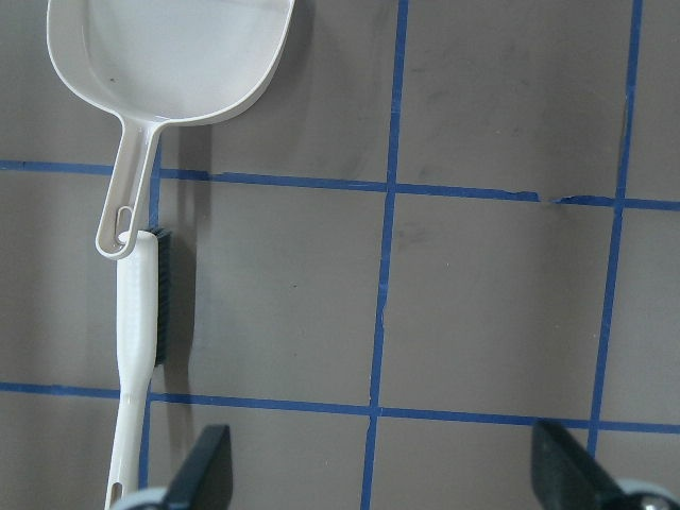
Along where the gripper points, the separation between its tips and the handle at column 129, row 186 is 0.285 meters.
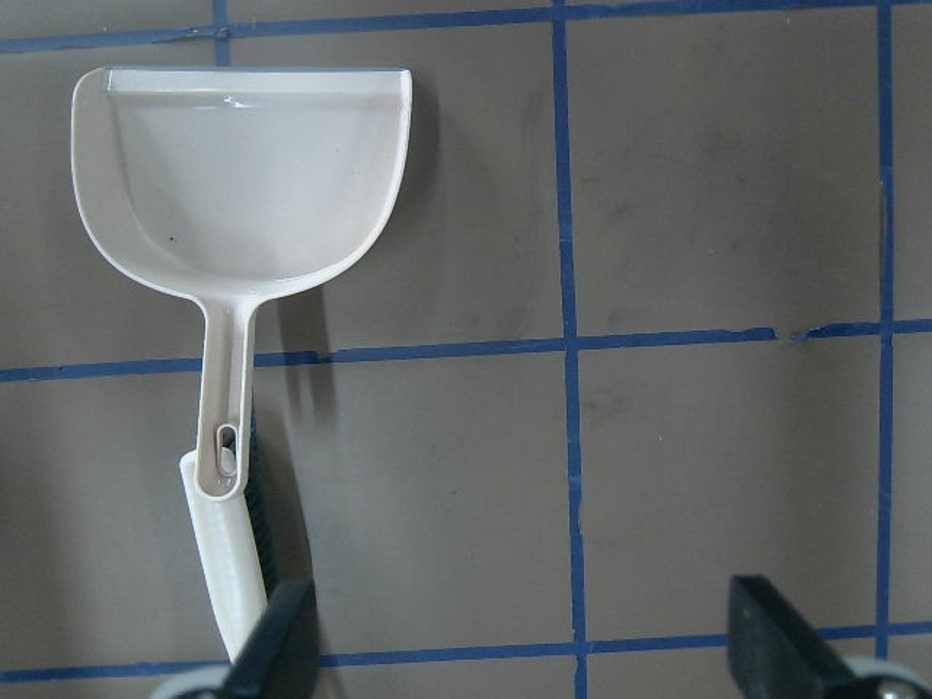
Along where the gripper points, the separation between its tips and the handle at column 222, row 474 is 0.266 meters.
